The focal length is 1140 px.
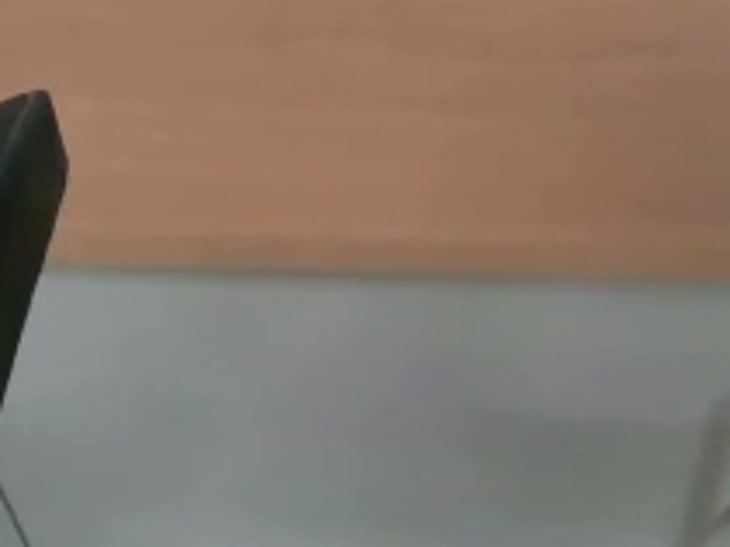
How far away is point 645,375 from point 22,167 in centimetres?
36.5

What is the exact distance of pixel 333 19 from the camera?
484 mm

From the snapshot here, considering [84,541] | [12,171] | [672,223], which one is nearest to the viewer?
[12,171]

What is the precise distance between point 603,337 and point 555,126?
0.082 m

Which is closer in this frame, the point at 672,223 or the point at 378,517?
the point at 672,223

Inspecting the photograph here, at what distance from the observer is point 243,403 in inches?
18.60

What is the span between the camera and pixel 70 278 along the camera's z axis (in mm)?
409

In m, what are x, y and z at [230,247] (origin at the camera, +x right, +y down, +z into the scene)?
(-0.047, -0.010, 0.398)

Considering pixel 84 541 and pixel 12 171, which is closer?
pixel 12 171

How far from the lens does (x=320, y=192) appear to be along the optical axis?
41.2 centimetres

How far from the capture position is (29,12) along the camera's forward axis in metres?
0.496

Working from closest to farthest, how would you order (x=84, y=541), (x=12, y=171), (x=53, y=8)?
(x=12, y=171) < (x=53, y=8) < (x=84, y=541)

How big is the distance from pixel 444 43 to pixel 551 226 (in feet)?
0.372

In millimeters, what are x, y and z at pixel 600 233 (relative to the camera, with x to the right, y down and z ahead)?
(82, -14, 394)

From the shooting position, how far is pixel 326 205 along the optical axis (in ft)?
1.335

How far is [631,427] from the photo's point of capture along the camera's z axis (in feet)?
1.581

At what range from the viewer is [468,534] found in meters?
0.563

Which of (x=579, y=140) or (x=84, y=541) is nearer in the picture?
(x=579, y=140)

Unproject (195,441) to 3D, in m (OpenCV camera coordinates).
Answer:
(-0.073, 0.071, 0.499)

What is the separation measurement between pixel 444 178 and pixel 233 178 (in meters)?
0.077

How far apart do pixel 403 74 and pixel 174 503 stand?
234mm

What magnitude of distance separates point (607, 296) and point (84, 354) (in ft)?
0.660

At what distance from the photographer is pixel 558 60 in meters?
0.460
